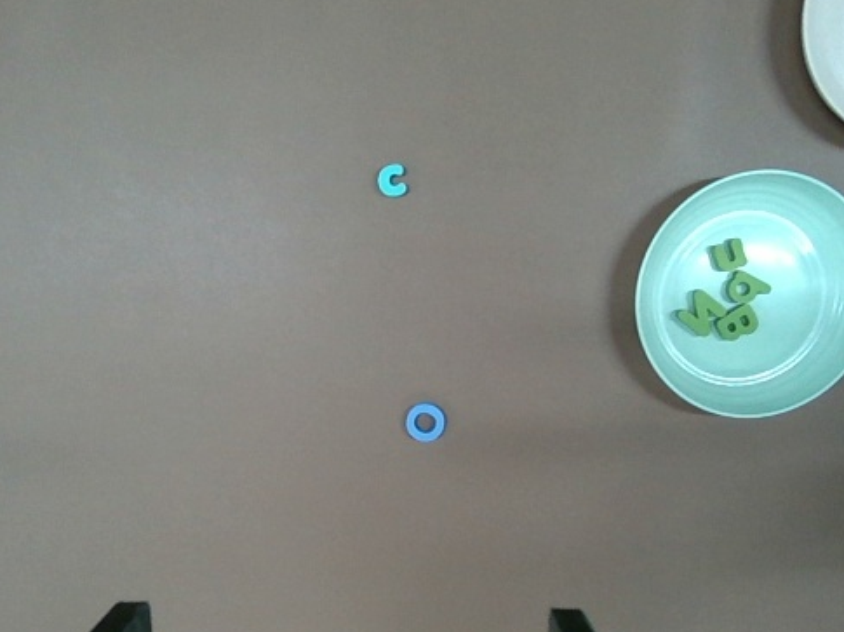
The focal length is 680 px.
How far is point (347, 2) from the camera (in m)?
0.526
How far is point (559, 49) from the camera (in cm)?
53.1
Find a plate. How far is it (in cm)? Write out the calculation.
Position in the image: (761, 281)
Opposite edges: (675, 210), (840, 375)
Apparent span = sqrt((840 - 675)^2 + (375 - 210)^2) = 233 px
Physical span ≈ 19.6 cm
Distance from the camera = focal length * physical span / apparent span = 680 * 19.6 / 233 = 57.2 cm
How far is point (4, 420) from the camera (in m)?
0.582
